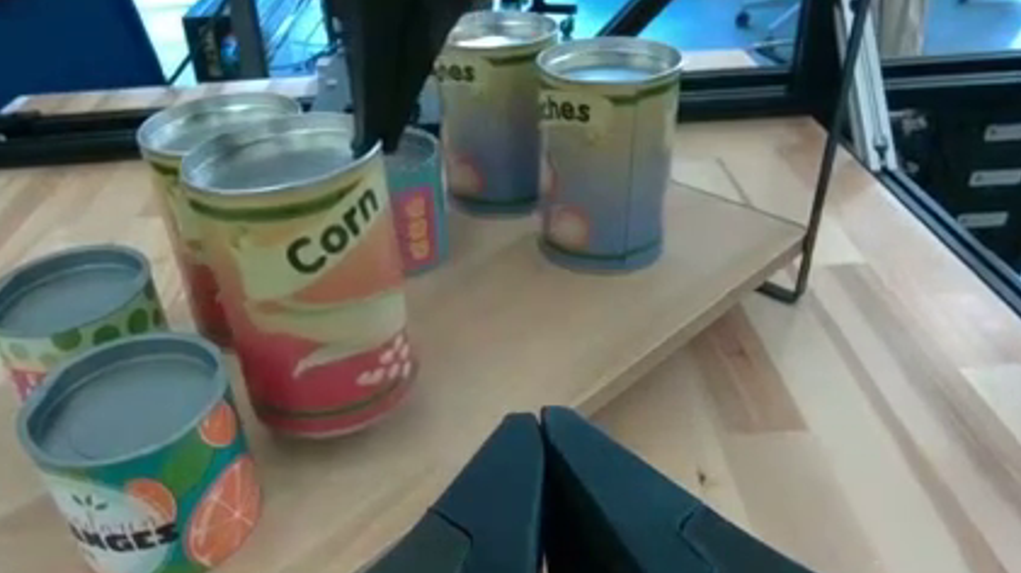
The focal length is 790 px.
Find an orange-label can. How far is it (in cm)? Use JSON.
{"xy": [139, 457], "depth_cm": 22.7}
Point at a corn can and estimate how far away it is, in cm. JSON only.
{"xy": [314, 287], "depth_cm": 26.3}
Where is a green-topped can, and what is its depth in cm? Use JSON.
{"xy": [66, 311], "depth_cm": 29.9}
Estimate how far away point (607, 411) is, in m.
0.374
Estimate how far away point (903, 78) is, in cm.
63.5
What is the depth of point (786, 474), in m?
0.337
